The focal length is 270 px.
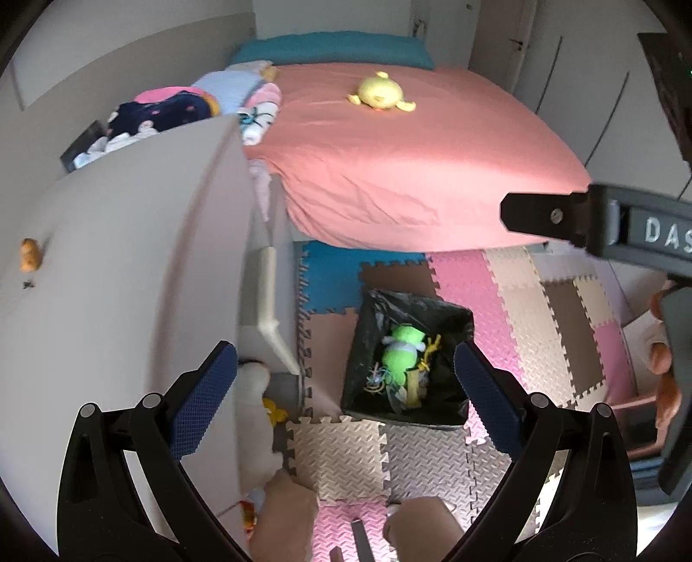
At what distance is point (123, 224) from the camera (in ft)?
0.65

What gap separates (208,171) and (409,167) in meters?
0.65

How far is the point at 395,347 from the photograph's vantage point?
2.593 ft

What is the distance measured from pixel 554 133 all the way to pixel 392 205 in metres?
1.20

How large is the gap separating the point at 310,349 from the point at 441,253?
66.8cm

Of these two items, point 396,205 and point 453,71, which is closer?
point 396,205

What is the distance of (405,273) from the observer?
1.05m

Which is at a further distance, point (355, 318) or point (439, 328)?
point (355, 318)

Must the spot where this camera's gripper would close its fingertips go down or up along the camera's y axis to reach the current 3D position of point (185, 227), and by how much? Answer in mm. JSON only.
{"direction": "up", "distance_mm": 79}

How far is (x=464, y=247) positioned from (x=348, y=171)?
0.60m

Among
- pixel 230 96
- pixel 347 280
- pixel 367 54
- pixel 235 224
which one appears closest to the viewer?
pixel 235 224

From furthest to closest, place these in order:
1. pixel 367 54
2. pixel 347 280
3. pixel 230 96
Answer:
pixel 367 54 → pixel 347 280 → pixel 230 96

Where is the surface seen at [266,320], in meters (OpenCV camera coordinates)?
(-0.153, 0.081, 0.491)

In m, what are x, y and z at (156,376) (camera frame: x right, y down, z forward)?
(-0.127, 0.066, 0.136)

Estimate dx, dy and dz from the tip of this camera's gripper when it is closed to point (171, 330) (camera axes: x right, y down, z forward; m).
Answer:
(-0.130, 0.004, 0.034)

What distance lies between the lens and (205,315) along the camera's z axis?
0.762 ft

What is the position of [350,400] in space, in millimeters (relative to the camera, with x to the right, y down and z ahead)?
(10, 300, 607)

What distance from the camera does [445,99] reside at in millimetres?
1035

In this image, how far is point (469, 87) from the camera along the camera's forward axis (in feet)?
4.04

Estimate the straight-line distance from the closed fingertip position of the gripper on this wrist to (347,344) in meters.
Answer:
0.79

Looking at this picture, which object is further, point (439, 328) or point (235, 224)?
point (439, 328)

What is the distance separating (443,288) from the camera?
3.289 feet

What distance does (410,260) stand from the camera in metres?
1.08

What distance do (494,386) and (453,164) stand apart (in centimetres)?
84.4

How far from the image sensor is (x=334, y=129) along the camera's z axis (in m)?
0.78

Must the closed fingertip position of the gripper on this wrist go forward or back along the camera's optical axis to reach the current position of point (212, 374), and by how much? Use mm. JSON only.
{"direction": "back", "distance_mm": 48}

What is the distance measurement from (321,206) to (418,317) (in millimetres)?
457
